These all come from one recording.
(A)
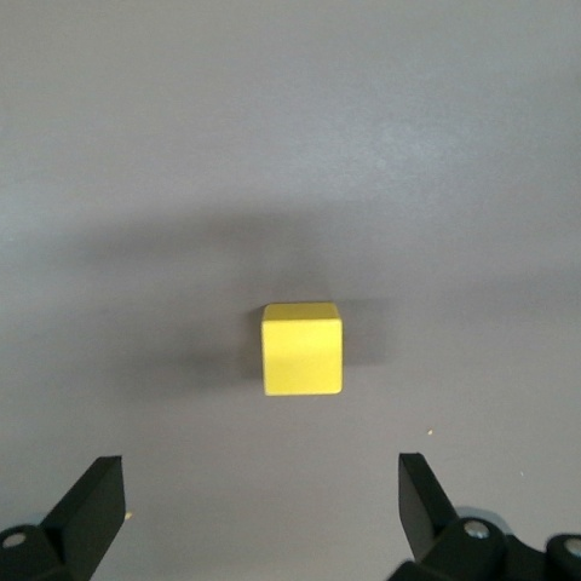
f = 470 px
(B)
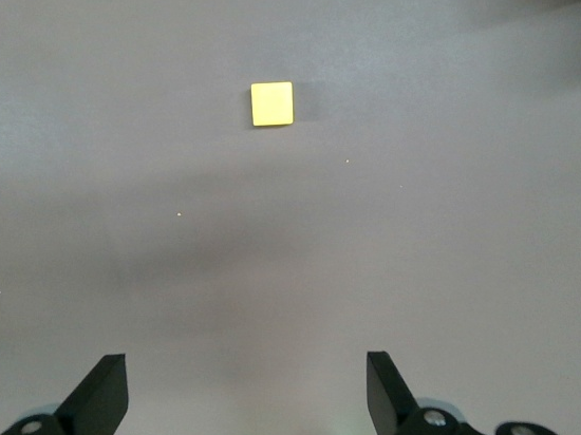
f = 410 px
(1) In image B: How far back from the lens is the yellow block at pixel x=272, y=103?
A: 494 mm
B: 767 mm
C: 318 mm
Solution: A
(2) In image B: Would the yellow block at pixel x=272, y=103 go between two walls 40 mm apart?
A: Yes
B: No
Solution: B
